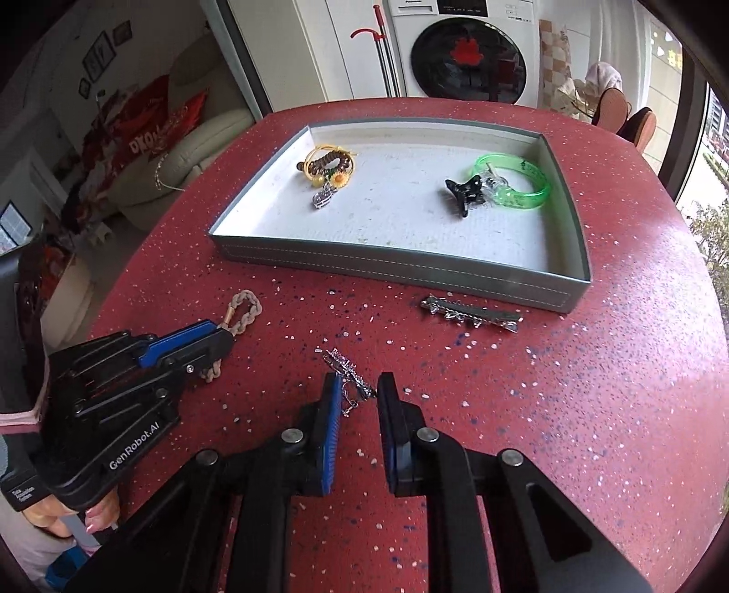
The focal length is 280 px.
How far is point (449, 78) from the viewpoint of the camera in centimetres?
83.8

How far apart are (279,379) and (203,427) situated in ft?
0.23

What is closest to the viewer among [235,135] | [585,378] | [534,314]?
[585,378]

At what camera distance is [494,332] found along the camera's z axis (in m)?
0.16

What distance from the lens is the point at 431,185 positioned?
0.23 meters

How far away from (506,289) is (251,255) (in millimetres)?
194

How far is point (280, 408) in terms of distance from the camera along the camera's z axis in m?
0.16

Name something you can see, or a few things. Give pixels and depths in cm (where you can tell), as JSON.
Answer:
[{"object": "tray", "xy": [387, 269], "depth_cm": 18.0}, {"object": "small silver rhinestone clip", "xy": [349, 372]}, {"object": "yellow tie", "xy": [326, 164]}, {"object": "green bangle", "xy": [524, 187]}, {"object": "silver charm", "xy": [322, 199], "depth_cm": 24.5}, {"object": "long silver hair clip", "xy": [474, 313], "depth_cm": 15.9}]

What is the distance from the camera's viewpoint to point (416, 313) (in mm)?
176

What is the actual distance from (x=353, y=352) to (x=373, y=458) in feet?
0.21

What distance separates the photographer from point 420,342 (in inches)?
6.51

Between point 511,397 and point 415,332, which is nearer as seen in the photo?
point 511,397

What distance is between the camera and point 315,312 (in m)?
0.19

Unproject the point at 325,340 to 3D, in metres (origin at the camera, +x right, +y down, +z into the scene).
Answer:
(-0.020, 0.019, 0.180)

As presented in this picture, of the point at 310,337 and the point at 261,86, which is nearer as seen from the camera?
the point at 310,337

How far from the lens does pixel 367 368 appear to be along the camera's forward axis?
165mm

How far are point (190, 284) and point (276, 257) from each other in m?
0.11

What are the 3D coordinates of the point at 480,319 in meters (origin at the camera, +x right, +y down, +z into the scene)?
(0.075, 0.005, 0.159)
